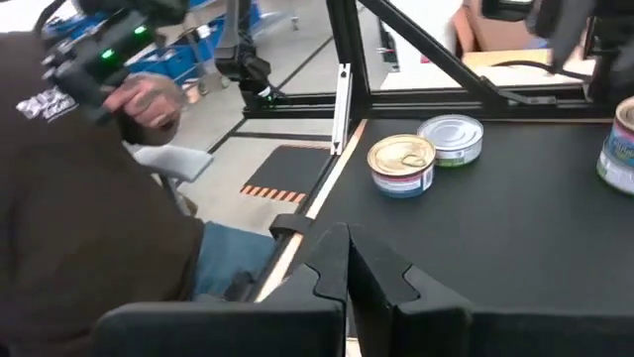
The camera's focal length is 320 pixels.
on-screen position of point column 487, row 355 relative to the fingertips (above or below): below
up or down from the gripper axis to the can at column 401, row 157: down
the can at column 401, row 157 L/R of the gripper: right
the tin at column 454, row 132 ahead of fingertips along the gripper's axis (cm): 33.4
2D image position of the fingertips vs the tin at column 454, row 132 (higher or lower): lower
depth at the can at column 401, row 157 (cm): 41.0
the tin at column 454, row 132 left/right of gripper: right
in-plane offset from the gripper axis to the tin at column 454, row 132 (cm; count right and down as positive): (17.3, 3.7)
